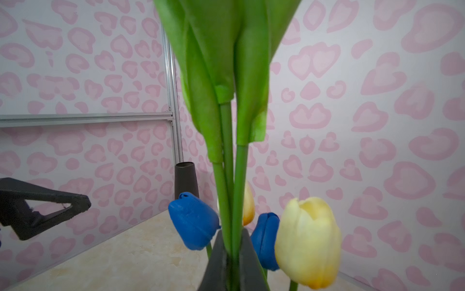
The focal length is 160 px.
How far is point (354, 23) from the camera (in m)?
0.350
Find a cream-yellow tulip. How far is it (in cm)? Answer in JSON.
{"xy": [307, 246], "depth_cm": 8.1}
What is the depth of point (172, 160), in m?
0.818
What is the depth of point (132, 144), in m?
0.674
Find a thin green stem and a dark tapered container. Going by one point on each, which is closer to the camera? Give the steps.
Thin green stem: at (218, 171), depth ≈ 6.8 cm
Dark tapered container: at (184, 169), depth ≈ 57.8 cm
Comparison: 6.8 < 57.8
Closer: thin green stem
